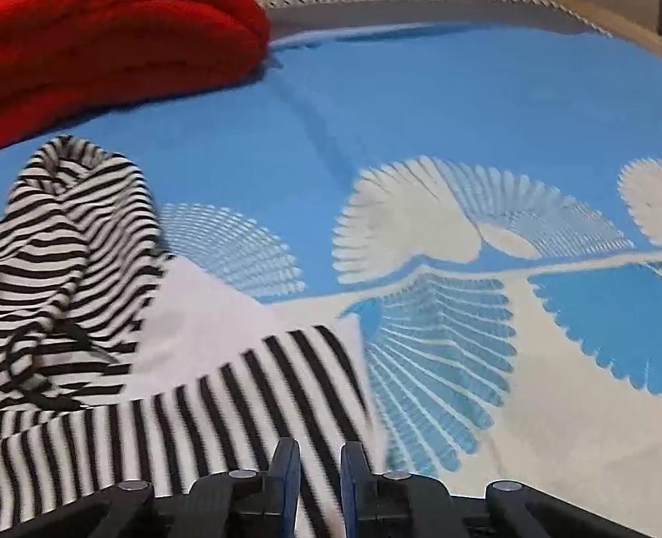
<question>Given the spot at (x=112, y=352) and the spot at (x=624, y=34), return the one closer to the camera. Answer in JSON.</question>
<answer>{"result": "spot at (x=112, y=352)"}</answer>
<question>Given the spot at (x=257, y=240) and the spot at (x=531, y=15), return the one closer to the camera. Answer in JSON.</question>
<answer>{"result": "spot at (x=257, y=240)"}</answer>
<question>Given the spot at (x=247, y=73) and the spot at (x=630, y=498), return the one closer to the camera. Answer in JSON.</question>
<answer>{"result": "spot at (x=630, y=498)"}</answer>
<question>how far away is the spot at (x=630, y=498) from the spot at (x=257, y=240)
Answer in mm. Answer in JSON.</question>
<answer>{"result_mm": 333}</answer>
